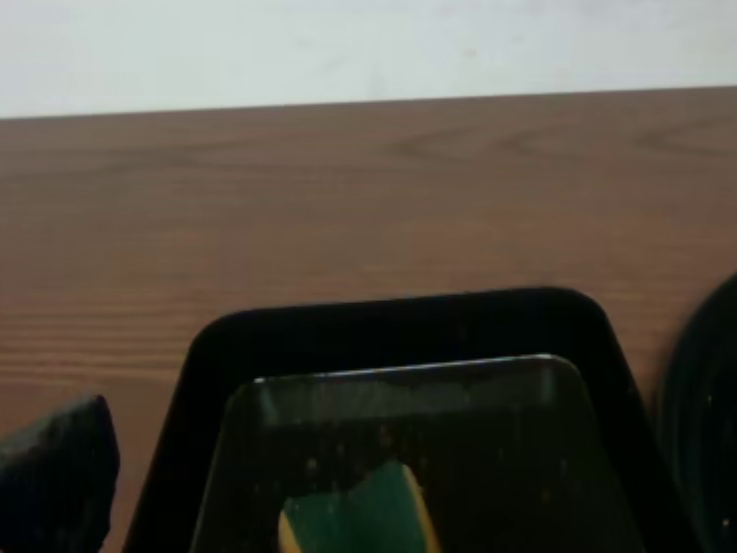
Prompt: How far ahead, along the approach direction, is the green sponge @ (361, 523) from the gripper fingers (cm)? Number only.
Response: 7.9

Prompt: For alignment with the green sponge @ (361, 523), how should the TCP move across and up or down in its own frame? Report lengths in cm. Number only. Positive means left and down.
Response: (1.8, 12.4)

